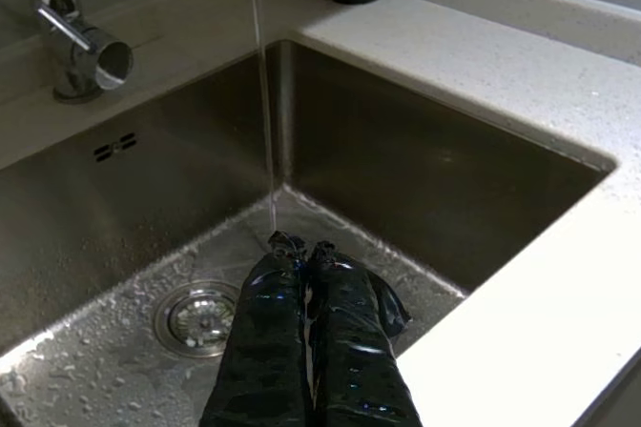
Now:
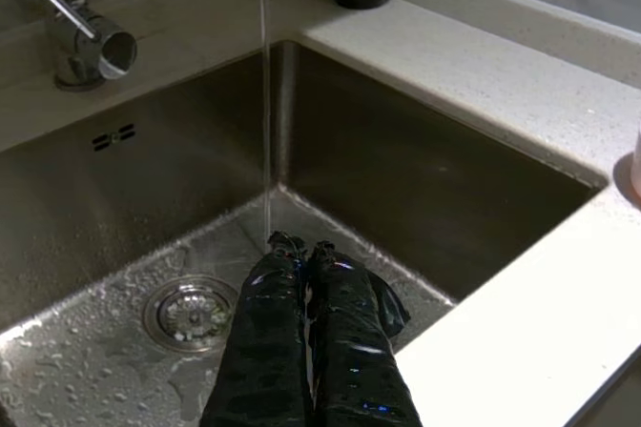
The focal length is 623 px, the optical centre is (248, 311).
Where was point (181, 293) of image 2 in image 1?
[191, 298]
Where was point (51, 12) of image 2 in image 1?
[45, 27]
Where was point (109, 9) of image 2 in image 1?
[103, 19]
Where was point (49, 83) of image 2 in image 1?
[48, 97]
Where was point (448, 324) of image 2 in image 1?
[458, 318]
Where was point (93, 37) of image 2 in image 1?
[89, 49]
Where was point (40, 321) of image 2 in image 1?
[52, 334]
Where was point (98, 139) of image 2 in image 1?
[100, 150]
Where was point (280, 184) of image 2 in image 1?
[285, 184]
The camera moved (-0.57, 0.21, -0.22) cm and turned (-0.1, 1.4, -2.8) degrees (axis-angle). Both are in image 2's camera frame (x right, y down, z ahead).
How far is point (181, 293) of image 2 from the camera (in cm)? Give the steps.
Same point in image 1: (191, 298)
Lens distortion: small
Without the rotation = (191, 298) rotated by (0.1, -1.4, 2.8) degrees = (176, 294)
Parallax in x = 176 − 181 = -5 px, too small to triangulate
Estimated depth ≈ 68.5 cm
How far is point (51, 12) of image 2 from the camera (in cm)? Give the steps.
Same point in image 1: (45, 27)
Lens distortion: small
Without the rotation = (45, 27) rotated by (0.1, -1.4, 2.8) degrees = (42, 13)
Parallax in x = 42 − 51 = -9 px, too small to triangulate
Estimated depth ≈ 55.6 cm
